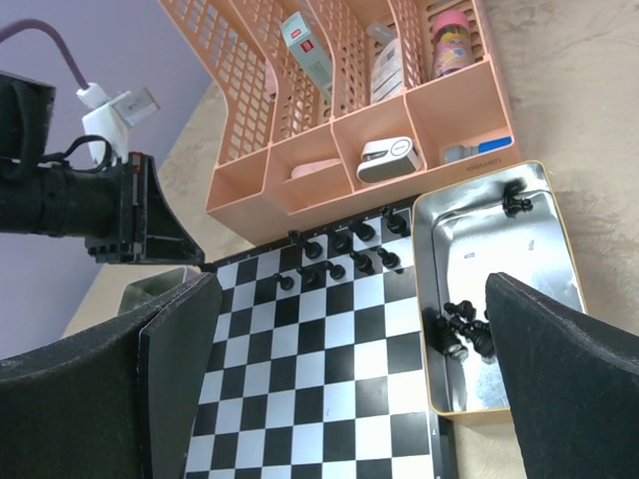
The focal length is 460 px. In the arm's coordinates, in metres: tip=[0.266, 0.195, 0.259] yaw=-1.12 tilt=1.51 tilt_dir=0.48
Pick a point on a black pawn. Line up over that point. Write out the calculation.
Black pawn: pixel (359, 227)
Going straight down, the gripper lands at: (527, 423)
Offset right in the image: about -0.117 m
Offset up in the image: about 0.193 m
Image right, in the arm's axes = (cos(yaw), sin(yaw)) = (cos(-1.12), sin(-1.12)) = (0.436, -0.900)
Image up, in the arm's axes = (-sin(yaw), cos(yaw)) = (0.900, 0.436)
Move = offset right * image right + offset up * image up = -0.117 * (0.436, -0.900) + 0.193 * (0.900, 0.436) = (0.123, 0.189) m
Goal = tip + move = (0.266, 0.195) + (0.123, 0.189) = (0.389, 0.384) m
Distance to move = sqrt(0.123^2 + 0.189^2) = 0.225 m
Lined up before the move (within 0.02 m)? 0.225 >= 0.02, so no
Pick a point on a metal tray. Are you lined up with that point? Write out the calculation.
Metal tray: pixel (473, 243)
Going straight down, the gripper lands at: (527, 423)
Offset right in the image: about -0.015 m
Offset up in the image: about 0.157 m
Image right, in the arm's axes = (cos(yaw), sin(yaw)) = (cos(-1.12), sin(-1.12)) = (0.436, -0.900)
Image up, in the arm's axes = (-sin(yaw), cos(yaw)) = (0.900, 0.436)
Move = offset right * image right + offset up * image up = -0.015 * (0.436, -0.900) + 0.157 * (0.900, 0.436) = (0.135, 0.082) m
Goal = tip + move = (0.266, 0.195) + (0.135, 0.082) = (0.401, 0.277) m
Distance to move = sqrt(0.135^2 + 0.082^2) = 0.158 m
Lined up (within 0.02 m)? 0.158 >= 0.02, so no
